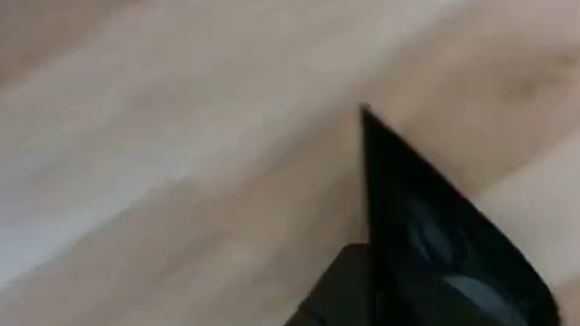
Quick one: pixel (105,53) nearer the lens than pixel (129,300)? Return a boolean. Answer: True
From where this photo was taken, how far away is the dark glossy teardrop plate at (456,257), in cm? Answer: I'd estimate 10.7 centimetres.
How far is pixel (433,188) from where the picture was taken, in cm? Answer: About 10.4 centimetres.
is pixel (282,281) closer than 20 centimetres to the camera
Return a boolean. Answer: True
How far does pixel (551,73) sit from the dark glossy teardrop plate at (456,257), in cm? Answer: Looks like 4.4 centimetres.
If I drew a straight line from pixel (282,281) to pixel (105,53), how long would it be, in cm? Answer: Just about 6.2 centimetres.
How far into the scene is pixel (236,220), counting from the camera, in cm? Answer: 10.5 centimetres.
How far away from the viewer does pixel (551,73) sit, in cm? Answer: The camera is 9.7 centimetres from pixel (551,73).
